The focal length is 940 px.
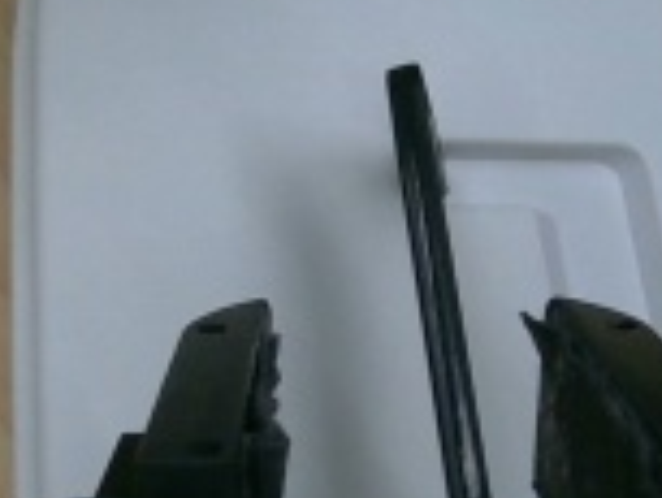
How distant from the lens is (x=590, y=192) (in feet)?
0.773

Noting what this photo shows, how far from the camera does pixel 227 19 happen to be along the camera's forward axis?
0.729ft

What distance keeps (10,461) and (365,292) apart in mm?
83

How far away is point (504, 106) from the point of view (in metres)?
0.232

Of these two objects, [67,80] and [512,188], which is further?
[512,188]

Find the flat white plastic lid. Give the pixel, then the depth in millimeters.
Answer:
(279,162), 211 millimeters

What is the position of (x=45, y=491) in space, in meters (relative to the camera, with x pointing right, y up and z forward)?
(-0.053, -0.045, 0.172)

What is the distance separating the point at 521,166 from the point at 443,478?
9.0 cm

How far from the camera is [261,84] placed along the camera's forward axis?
218 millimetres

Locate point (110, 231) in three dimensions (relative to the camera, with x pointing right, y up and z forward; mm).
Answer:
(-45, 3, 195)

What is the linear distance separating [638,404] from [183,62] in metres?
0.157

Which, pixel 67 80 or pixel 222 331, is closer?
pixel 222 331

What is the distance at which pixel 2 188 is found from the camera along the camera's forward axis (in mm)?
217

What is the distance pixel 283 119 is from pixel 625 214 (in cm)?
8.9

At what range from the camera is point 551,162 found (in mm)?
235

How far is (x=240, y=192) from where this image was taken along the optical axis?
0.206 m

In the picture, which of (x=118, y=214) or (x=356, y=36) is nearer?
(x=118, y=214)

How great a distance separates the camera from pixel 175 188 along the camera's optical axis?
203mm
